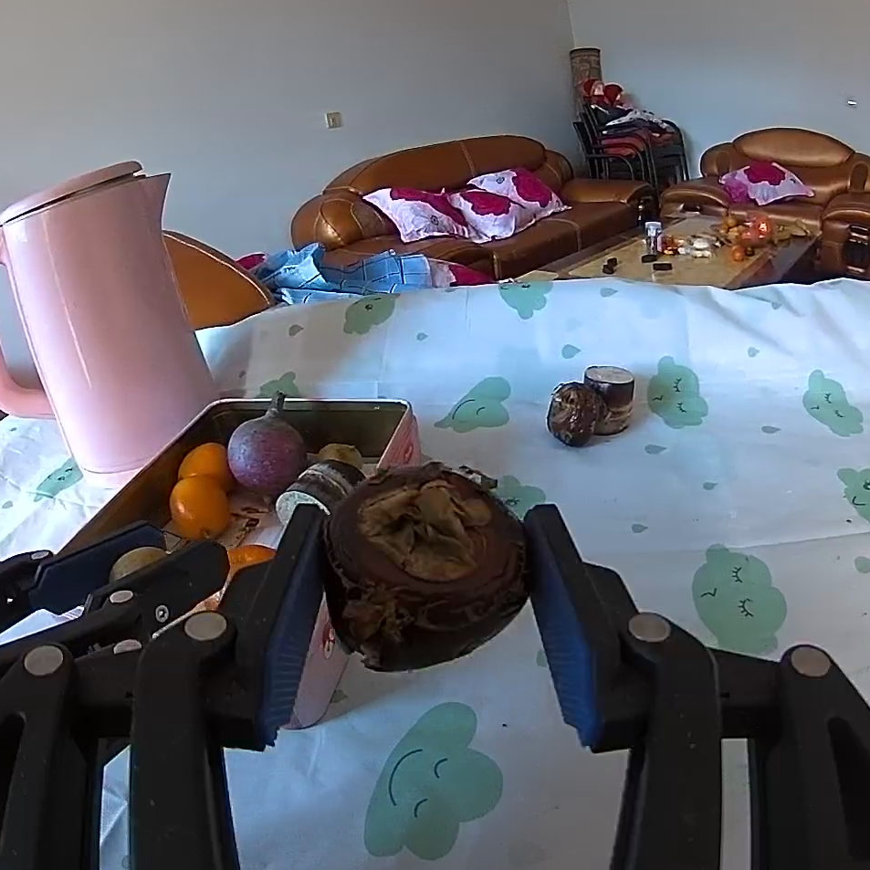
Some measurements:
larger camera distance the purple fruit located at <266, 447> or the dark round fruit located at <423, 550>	the purple fruit
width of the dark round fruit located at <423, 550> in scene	0.04 m
